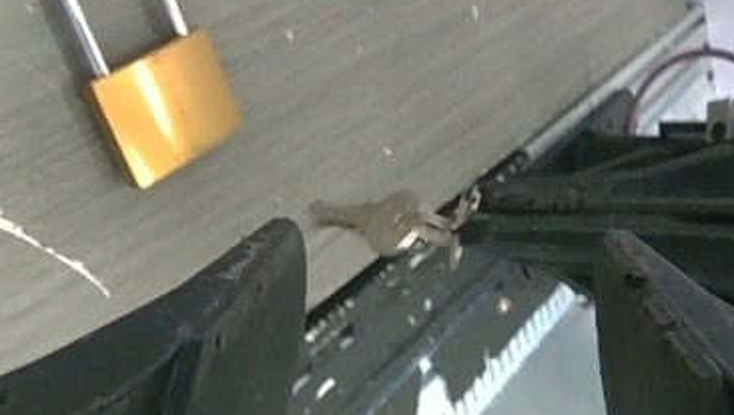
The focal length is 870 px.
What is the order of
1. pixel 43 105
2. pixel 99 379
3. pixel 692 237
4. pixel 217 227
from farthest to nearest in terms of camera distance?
pixel 217 227 > pixel 43 105 > pixel 692 237 > pixel 99 379

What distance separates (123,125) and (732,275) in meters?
0.229

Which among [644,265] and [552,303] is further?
[552,303]

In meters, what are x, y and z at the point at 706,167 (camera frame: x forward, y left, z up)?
(0.190, -0.078, 0.009)

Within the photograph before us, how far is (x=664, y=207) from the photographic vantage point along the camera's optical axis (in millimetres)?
192

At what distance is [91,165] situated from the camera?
1.110 ft

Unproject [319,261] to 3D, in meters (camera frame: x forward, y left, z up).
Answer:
(0.436, 0.022, -0.026)

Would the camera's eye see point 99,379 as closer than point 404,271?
Yes

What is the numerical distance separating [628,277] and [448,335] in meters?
0.413

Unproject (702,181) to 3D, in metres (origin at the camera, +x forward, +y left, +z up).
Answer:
(0.190, -0.076, 0.006)

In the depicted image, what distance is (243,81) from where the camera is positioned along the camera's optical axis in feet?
1.281

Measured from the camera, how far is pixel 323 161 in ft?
1.424

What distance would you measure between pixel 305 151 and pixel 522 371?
25.1 cm

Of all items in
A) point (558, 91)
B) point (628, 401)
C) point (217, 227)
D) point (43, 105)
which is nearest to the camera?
point (628, 401)

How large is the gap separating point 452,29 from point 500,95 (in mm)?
67

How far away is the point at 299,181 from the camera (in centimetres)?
42.2

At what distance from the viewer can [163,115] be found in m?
0.342

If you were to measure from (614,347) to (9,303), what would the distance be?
0.842 feet

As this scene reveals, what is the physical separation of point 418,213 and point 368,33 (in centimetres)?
24.3

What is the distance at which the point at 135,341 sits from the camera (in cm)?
9.2

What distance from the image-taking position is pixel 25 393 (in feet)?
0.249

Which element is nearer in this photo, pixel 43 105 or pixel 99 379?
pixel 99 379

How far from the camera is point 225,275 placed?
0.374 feet
